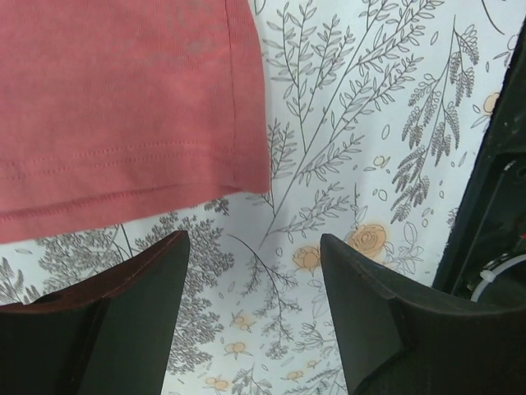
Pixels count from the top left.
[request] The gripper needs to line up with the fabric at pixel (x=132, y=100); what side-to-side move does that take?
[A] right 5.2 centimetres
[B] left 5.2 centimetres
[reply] B
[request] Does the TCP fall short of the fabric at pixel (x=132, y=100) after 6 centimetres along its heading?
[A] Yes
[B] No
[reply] B
